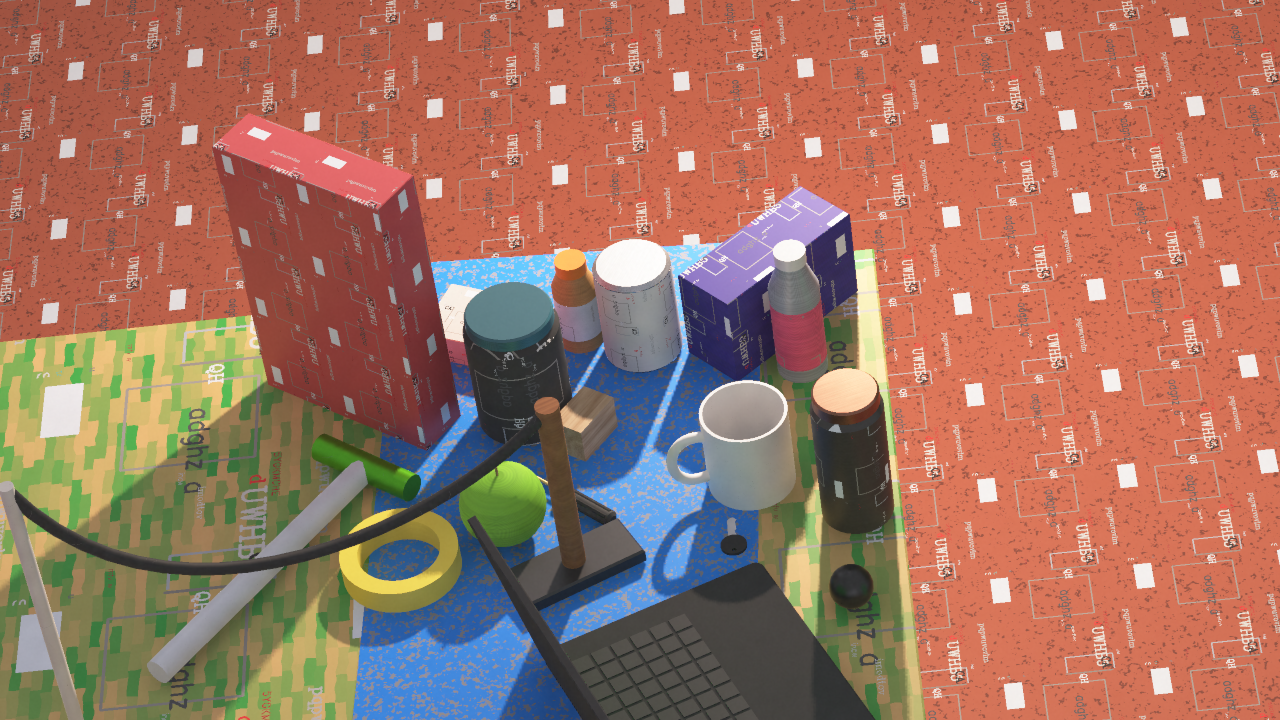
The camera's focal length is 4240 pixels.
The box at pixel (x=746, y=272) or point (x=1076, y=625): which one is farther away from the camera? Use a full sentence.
Measured from the camera, the farther of the box at pixel (x=746, y=272) and point (x=1076, y=625) is point (x=1076, y=625).

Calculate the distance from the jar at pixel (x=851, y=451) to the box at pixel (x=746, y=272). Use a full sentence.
The distance of the jar at pixel (x=851, y=451) from the box at pixel (x=746, y=272) is about 0.27 m.

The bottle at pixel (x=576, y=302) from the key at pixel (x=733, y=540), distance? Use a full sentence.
The key at pixel (x=733, y=540) lies at a distance from the bottle at pixel (x=576, y=302) of about 0.31 m.

